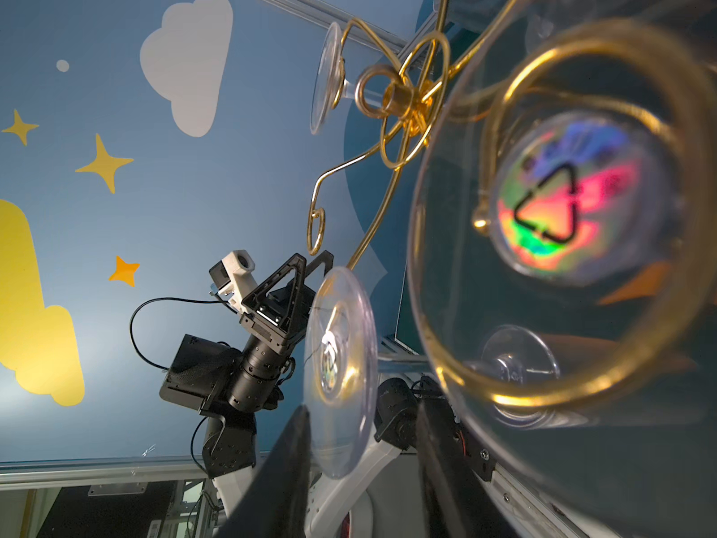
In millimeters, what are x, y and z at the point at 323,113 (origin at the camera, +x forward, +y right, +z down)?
(214, -26, -108)

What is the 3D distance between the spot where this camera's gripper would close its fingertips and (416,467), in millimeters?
627

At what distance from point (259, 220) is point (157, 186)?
219 mm

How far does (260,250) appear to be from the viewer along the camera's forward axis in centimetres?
72.2

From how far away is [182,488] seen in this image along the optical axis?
2.642 ft

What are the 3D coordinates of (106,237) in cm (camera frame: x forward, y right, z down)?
(61.8, -52.1, -6.3)

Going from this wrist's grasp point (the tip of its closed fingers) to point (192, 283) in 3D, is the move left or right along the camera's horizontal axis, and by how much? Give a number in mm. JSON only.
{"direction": "left", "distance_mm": 372}

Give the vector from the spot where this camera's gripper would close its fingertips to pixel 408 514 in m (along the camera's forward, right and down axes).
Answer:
(0.535, 0.100, 0.408)

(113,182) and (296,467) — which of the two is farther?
(113,182)

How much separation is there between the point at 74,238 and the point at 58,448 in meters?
0.393

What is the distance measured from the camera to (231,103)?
67.2cm

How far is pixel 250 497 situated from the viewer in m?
0.064

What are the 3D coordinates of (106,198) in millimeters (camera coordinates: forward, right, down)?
(612, -520, -137)

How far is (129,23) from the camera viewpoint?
1.950 ft

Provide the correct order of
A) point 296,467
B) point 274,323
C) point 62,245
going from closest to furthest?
point 296,467 → point 274,323 → point 62,245

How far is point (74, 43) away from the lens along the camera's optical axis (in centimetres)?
56.9

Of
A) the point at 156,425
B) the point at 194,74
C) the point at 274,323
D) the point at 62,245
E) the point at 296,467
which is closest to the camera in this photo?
the point at 296,467

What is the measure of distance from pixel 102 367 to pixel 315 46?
83.4 centimetres

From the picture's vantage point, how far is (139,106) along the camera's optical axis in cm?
61.5

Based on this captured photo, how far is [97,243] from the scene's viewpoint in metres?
0.615

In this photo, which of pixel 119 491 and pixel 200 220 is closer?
pixel 200 220

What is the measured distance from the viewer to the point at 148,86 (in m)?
0.616

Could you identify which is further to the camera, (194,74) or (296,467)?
(194,74)

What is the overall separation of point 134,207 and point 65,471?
498 mm

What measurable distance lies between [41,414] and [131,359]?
0.560ft

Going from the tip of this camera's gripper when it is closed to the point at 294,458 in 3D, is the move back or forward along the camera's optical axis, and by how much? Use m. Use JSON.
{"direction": "back", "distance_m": 0.024}

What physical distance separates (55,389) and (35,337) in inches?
4.11
